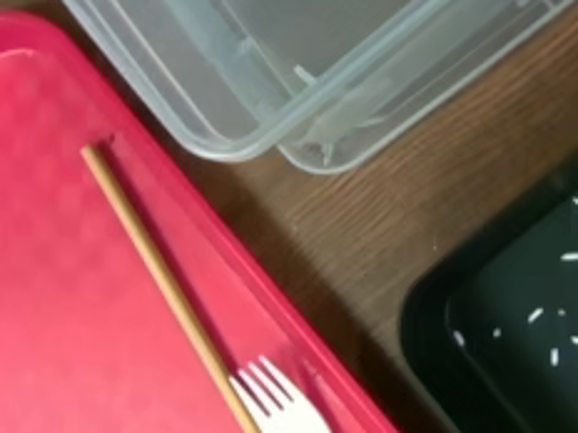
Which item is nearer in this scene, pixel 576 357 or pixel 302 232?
pixel 576 357

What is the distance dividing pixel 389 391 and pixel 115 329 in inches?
5.00

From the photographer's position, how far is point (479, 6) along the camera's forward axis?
0.265m

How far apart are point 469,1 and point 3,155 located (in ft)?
0.807

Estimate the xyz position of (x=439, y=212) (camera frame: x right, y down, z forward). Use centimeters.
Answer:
(6.1, -0.2, 32.1)

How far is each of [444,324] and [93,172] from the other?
0.167m

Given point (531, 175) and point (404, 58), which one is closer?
point (404, 58)

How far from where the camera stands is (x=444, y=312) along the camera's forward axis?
317mm

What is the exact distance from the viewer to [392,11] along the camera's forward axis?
324mm

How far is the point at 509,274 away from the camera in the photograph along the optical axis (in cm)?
30.7

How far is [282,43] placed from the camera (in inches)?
13.45

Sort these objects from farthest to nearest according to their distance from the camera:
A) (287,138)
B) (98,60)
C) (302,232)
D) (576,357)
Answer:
(98,60) > (302,232) > (576,357) > (287,138)

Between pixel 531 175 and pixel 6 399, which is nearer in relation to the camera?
pixel 531 175

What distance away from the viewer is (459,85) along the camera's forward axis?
316 mm

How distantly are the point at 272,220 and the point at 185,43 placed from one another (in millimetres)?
99

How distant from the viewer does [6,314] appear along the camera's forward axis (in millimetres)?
395

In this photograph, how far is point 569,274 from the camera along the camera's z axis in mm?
298

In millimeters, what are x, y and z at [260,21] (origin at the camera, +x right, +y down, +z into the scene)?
(-11, -83, 345)

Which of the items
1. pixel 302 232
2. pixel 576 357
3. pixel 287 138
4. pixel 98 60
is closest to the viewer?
pixel 287 138

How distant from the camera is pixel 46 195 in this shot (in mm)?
386

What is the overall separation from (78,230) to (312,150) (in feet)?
0.389

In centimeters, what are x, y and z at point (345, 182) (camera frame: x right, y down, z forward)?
(2.4, -1.4, 33.6)

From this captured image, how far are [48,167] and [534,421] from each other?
0.241 metres
